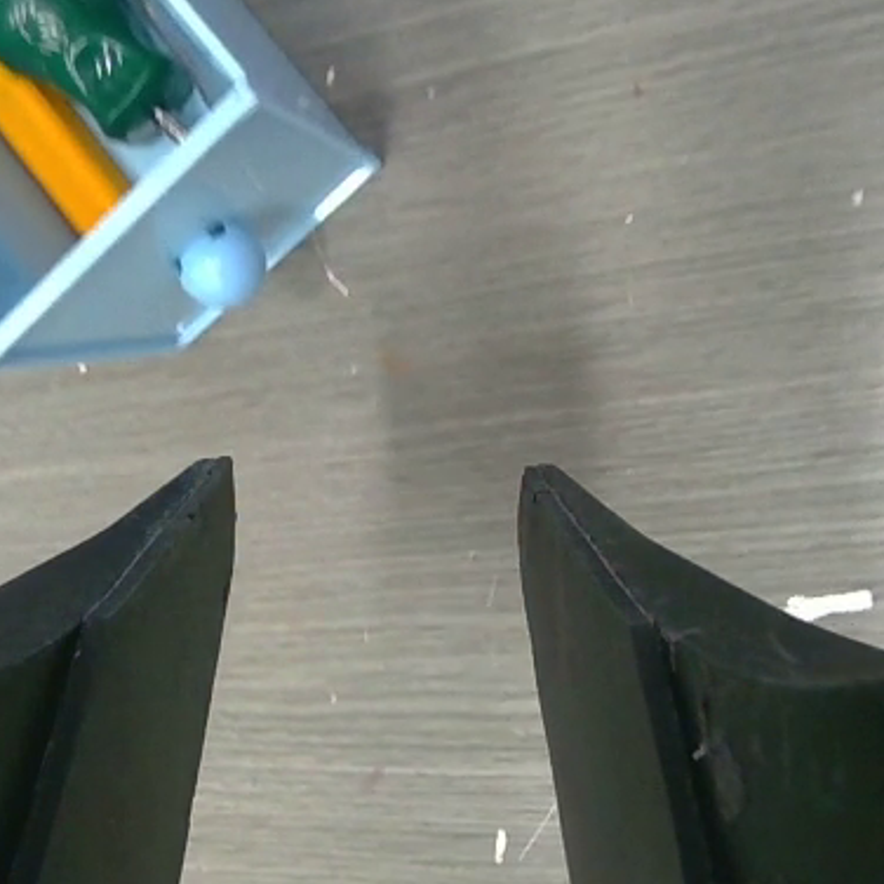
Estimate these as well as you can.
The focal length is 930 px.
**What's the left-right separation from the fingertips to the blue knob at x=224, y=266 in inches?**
left: 1.2

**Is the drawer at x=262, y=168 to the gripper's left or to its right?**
left

